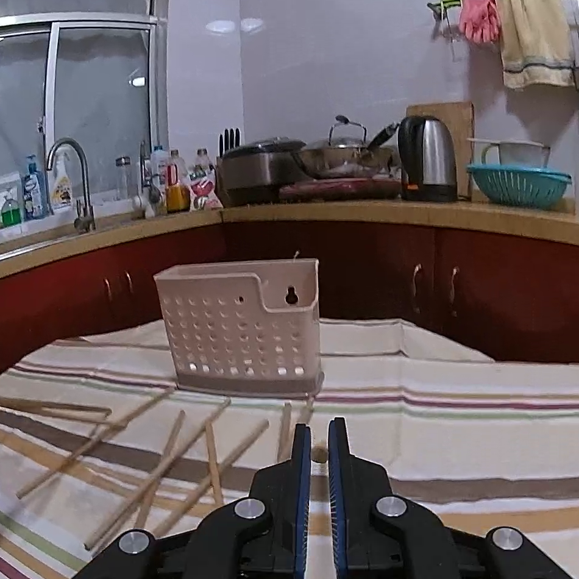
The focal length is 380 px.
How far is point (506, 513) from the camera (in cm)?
24.2
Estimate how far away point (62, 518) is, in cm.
24.6
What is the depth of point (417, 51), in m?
1.020
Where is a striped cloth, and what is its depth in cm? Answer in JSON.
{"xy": [557, 453], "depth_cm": 29.3}
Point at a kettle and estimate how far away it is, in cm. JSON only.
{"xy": [425, 142], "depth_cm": 78.1}
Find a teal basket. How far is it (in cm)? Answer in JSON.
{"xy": [513, 186], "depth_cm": 79.6}
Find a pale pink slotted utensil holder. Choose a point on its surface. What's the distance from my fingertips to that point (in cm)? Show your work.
Where the fingertips would meet: pixel (319, 446), depth: about 12.9 cm
Pale pink slotted utensil holder: pixel (242, 323), depth: about 40.1 cm
Forward = object depth - fingertip depth = 40.1 - 12.9 = 27.2 cm
Right of the fingertips: about -8.2 cm
Down from the fingertips: about -5.7 cm
Total distance = sqrt(forward^2 + right^2 + down^2) = sqrt(27.2^2 + (-8.2)^2 + (-5.7)^2) = 29.0 cm
